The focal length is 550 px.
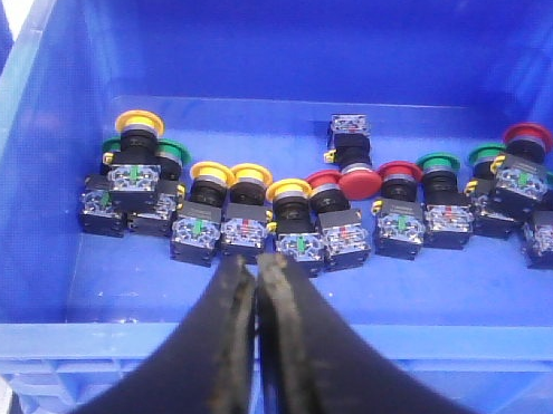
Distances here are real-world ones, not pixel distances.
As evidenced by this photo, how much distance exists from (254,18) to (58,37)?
16.6 cm

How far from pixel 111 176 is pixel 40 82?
89 millimetres

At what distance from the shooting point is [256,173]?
44.8 centimetres

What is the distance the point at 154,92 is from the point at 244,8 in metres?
0.127

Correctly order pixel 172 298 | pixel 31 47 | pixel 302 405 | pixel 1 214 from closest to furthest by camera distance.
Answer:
pixel 302 405 → pixel 1 214 → pixel 31 47 → pixel 172 298

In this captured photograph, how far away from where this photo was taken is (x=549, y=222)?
449 mm

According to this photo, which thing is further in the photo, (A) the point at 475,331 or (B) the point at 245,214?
(B) the point at 245,214

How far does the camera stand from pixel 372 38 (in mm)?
481

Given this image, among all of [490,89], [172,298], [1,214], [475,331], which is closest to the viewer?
[475,331]

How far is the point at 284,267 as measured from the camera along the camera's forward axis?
0.107 m

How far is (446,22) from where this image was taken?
47.2cm

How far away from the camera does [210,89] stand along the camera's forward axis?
0.522m

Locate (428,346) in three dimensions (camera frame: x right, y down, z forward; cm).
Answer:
(6.4, 5.9, 24.3)

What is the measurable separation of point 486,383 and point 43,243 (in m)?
0.262

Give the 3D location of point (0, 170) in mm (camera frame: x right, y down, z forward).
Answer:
(-140, -19, 275)

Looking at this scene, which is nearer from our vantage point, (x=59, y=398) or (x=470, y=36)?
(x=59, y=398)

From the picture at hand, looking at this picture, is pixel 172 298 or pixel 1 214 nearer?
pixel 1 214

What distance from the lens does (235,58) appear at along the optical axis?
1.612 feet

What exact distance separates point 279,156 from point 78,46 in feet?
0.638

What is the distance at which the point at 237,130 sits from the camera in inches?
20.23

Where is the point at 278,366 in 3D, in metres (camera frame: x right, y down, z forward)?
(0.000, 0.025, 0.089)

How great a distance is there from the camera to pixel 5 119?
0.289m

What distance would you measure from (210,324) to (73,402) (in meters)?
0.232
